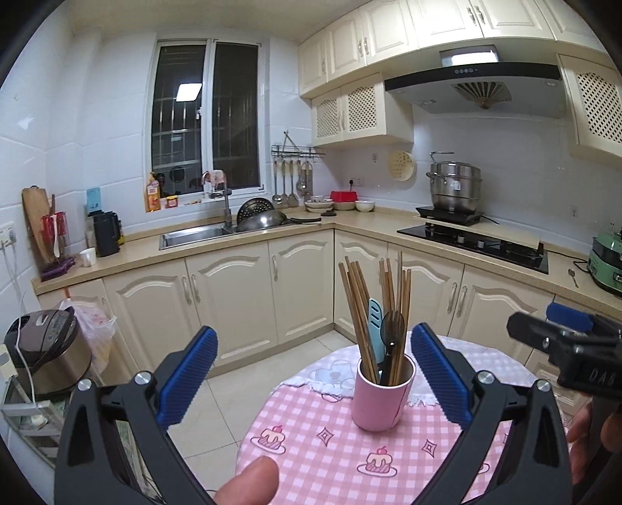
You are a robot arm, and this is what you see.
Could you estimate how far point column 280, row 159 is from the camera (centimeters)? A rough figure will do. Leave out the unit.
170
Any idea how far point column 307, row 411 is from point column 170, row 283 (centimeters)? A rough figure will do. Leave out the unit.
90
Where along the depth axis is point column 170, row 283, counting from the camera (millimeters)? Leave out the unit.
953
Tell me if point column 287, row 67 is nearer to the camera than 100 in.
Yes.
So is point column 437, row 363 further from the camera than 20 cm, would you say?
No.
